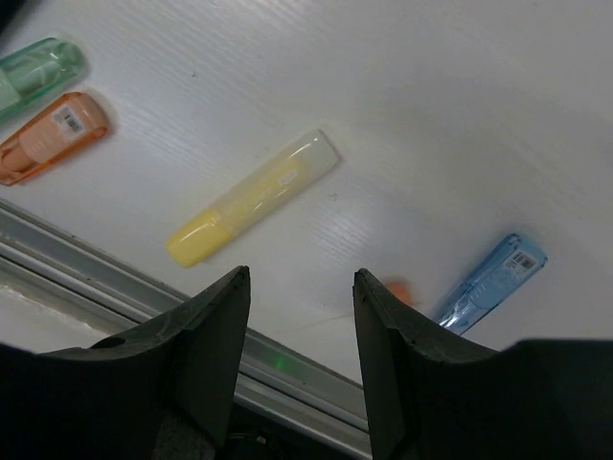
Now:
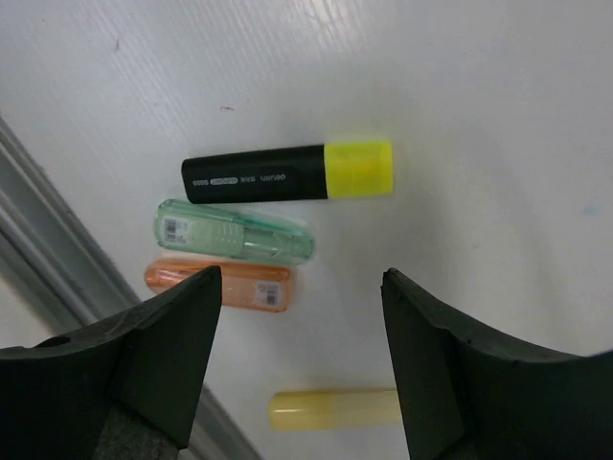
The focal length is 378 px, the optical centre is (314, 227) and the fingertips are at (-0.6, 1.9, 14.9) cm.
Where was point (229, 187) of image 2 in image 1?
out of view
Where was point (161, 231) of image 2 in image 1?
out of view
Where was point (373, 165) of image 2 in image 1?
out of view
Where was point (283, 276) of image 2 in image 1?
[68, 96]
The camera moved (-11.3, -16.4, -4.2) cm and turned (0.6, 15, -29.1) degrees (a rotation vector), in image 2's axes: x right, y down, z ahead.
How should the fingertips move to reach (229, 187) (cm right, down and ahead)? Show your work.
Same point in image 1: out of view, so can't triangulate
Estimated depth ≈ 18.8 cm
Right of the camera = (x − centre x) × depth ÷ focal length = (229 − 314) × 18.8 ÷ 378 = -4.2 cm
Down from the camera = (y − centre y) × depth ÷ focal length = (187 − 227) × 18.8 ÷ 378 = -2.0 cm
From the fingertips = (right, down, depth) − fingertips = (-4.2, -2.0, 18.8) − (-0.6, 1.9, 14.9) = (-3.6, -3.9, 3.9) cm
Between the fingers? no
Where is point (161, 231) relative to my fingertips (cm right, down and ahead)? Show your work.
Same point in image 1: out of view, so can't triangulate
Estimated depth ≈ 19.9 cm
Right of the camera = (x − centre x) × depth ÷ focal length = (161 − 314) × 19.9 ÷ 378 = -8.1 cm
Down from the camera = (y − centre y) × depth ÷ focal length = (231 − 227) × 19.9 ÷ 378 = 0.2 cm
From the fingertips = (right, down, depth) − fingertips = (-8.1, 0.2, 19.9) − (-0.6, 1.9, 14.9) = (-7.5, -1.7, 5.0) cm
Between the fingers? no
